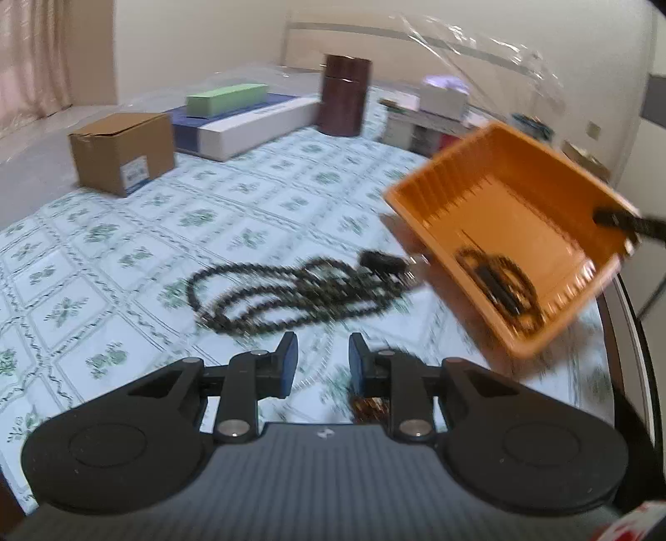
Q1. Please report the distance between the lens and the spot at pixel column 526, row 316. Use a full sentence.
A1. The estimated depth of the spot at pixel column 526, row 316 from the camera is 26.0 centimetres.

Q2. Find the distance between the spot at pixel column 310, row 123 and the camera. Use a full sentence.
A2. The spot at pixel column 310, row 123 has a depth from the camera of 68.7 centimetres.

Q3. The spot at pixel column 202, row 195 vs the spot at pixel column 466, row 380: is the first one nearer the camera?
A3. No.

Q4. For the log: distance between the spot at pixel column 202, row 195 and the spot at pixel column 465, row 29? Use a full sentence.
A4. The actual distance between the spot at pixel column 202, row 195 and the spot at pixel column 465, row 29 is close to 170.1 centimetres.

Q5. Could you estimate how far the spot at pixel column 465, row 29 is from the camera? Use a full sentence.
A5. The spot at pixel column 465, row 29 sits 119.6 centimetres from the camera.

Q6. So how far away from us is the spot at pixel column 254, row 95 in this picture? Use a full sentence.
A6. The photo places the spot at pixel column 254, row 95 at a depth of 60.5 centimetres.

